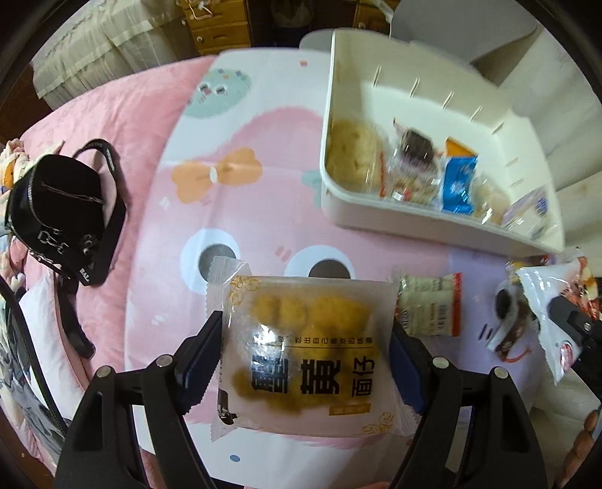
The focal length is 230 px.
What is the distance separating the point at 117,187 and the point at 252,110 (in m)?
0.35

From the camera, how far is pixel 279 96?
0.26m

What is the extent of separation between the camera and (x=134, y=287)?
22.1 centimetres

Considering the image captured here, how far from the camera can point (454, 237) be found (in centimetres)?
19.3

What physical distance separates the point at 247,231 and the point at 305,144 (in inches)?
4.78

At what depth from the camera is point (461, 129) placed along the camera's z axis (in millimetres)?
256

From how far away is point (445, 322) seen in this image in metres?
0.20

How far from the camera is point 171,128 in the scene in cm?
39.3

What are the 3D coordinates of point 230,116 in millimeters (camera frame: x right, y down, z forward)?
(-90, -181, 254)

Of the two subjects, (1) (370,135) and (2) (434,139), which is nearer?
(1) (370,135)

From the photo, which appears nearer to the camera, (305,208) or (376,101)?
(305,208)

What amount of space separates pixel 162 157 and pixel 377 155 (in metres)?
0.26

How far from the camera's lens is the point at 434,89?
235 mm

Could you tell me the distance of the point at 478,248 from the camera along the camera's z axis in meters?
0.22

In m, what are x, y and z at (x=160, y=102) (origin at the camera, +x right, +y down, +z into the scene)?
(-0.346, -0.377, 0.403)

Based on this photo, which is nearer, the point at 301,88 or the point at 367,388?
the point at 367,388

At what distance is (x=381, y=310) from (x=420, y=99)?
13.52 inches

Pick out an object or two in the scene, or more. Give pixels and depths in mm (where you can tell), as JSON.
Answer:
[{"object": "black handbag", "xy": [60, 214]}, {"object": "blue sachet", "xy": [457, 184], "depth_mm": 204}, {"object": "pink cartoon sheet", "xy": [241, 211], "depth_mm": 233}, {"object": "white bin", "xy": [425, 222], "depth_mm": 164}, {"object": "pale round cake", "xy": [352, 151], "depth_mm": 210}, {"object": "clear bun pack", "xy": [307, 354]}]
